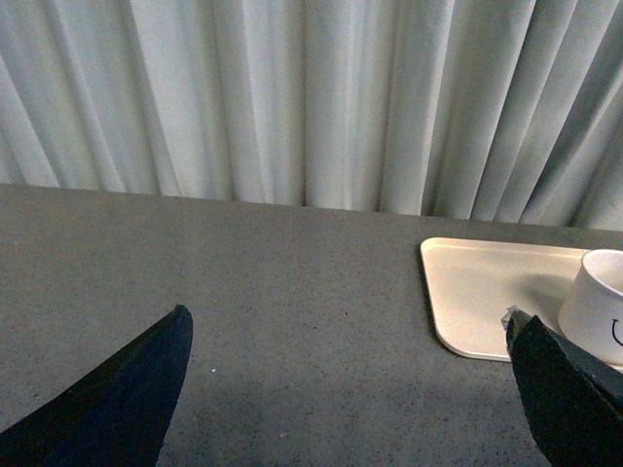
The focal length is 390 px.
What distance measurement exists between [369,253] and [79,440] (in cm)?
51.8

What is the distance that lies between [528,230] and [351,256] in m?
0.309

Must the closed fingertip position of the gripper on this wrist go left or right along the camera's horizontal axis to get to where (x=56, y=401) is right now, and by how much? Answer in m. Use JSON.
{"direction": "left", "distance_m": 0.053}

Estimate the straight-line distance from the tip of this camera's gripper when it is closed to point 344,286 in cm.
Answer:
39.4

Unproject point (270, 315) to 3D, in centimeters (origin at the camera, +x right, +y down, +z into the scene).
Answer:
(-4.7, 8.7, 44.3)

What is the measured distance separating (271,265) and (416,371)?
0.238 meters

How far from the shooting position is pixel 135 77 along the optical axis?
60.1 centimetres

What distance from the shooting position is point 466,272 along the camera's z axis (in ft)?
1.709

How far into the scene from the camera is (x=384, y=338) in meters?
0.416

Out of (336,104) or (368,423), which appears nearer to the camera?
(368,423)

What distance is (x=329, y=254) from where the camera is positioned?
1.834 feet

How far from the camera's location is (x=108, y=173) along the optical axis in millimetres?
708

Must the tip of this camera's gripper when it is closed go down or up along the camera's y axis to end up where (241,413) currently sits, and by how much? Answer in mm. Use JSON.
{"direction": "down", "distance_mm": 130}

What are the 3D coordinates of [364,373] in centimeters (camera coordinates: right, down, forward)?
(5.2, 13.0, 37.6)

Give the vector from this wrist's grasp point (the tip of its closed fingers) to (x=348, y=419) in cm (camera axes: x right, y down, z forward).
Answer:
(2.3, 13.4, 23.1)

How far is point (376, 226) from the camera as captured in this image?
637 millimetres

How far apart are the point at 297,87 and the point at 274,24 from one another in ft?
0.301

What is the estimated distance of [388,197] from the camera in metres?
0.665

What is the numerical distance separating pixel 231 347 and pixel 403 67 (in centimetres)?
43.4

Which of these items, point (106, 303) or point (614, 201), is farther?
point (614, 201)

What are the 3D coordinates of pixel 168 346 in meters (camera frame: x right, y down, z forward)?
(-0.031, 0.024, 0.085)

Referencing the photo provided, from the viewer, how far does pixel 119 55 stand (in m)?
0.595

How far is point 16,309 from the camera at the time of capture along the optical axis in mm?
446

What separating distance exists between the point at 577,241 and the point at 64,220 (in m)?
0.823

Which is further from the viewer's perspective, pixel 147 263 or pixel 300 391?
pixel 147 263

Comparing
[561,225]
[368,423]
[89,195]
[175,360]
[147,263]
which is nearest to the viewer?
[175,360]

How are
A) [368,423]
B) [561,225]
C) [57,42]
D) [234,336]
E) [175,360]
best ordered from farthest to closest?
[561,225], [57,42], [234,336], [368,423], [175,360]
